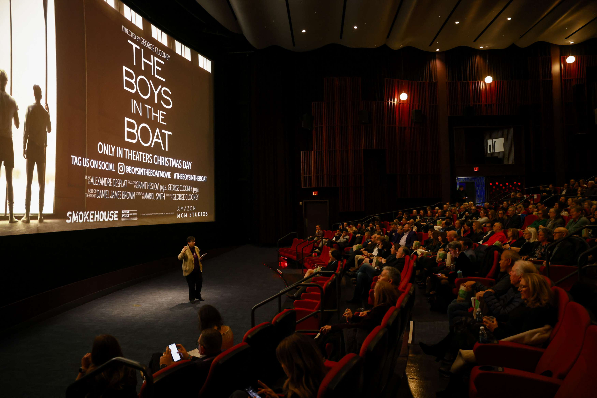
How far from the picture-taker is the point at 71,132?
6.13 m

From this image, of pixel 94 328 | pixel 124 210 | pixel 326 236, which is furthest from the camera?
pixel 326 236

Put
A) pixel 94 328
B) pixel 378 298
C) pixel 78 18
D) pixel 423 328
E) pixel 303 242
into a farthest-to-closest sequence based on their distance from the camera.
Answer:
pixel 303 242
pixel 78 18
pixel 94 328
pixel 423 328
pixel 378 298

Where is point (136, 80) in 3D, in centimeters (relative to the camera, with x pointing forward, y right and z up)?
(785, -335, 244)

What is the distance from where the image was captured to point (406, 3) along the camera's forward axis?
12359 millimetres

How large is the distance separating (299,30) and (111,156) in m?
9.08

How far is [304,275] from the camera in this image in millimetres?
7812

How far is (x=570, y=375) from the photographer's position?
1.91m

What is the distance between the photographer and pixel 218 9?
460 inches

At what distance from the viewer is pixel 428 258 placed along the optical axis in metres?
5.96

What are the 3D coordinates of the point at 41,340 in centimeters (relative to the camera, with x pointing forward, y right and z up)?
(475, -321, -177)

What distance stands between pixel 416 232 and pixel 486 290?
6.03 metres

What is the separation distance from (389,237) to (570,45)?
1239 centimetres

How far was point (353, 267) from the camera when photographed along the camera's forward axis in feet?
26.5

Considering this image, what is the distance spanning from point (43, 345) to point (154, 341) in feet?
4.28

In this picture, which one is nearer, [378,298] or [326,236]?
[378,298]

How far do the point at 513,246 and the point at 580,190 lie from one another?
18.9ft

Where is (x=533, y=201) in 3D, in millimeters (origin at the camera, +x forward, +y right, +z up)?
(12523, 7725, -79)

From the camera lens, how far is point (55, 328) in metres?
5.25

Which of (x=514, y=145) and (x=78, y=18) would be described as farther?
(x=514, y=145)

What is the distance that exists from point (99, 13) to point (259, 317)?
603 cm

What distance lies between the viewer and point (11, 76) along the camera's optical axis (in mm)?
5066

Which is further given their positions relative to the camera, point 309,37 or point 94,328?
point 309,37
